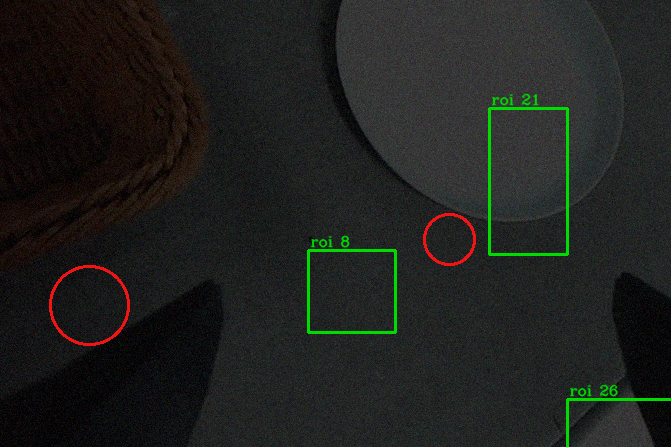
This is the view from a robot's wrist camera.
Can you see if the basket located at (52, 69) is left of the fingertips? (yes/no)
Yes.
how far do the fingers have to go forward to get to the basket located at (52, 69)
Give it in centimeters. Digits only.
18.5
